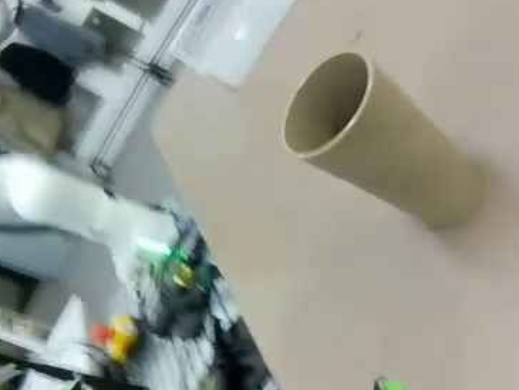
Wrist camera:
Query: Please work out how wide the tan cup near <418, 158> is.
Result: 2.7 inches
